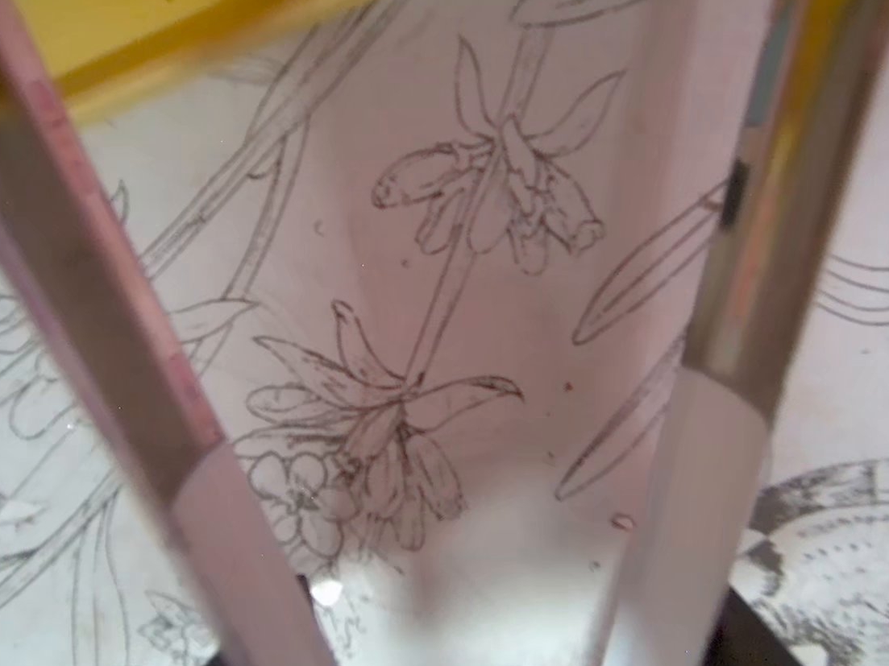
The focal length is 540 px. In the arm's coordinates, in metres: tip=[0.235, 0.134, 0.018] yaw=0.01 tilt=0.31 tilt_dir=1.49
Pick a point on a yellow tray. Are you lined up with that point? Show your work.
Yellow tray: pixel (137, 14)
Going straight down, the gripper lands at: (504, 560)
Gap right in the picture ≈ -0.057 m
Gap up in the picture ≈ 0.093 m
Picture right, in the arm's axes = (cos(yaw), sin(yaw)) = (cos(0.01), sin(0.01)) = (1.000, 0.010)
Picture up, in the arm's axes = (-sin(yaw), cos(yaw)) = (-0.010, 1.000)
Move = gap right * picture right + gap up * picture up = -0.057 * (1.000, 0.010) + 0.093 * (-0.010, 1.000) = (-0.058, 0.092) m
Goal = tip + move = (0.235, 0.134) + (-0.058, 0.092) = (0.177, 0.226) m
Length of the move = sqrt((-0.058)^2 + 0.092^2) = 0.109 m
Lined up (within 0.02 m)? 0.109 >= 0.02, so no
